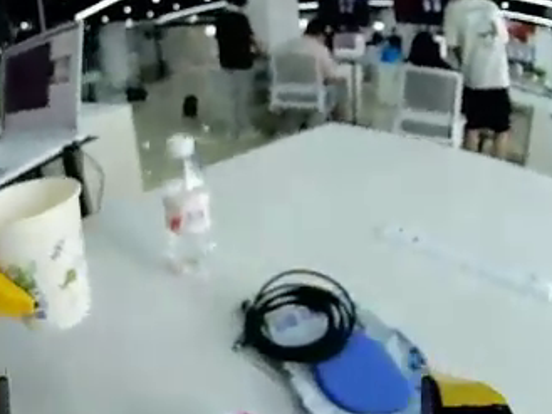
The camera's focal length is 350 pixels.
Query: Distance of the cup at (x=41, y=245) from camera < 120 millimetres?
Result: nope
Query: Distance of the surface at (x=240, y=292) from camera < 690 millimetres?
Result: yep
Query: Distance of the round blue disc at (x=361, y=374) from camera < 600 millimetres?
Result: yep
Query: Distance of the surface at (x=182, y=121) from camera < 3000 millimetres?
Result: nope
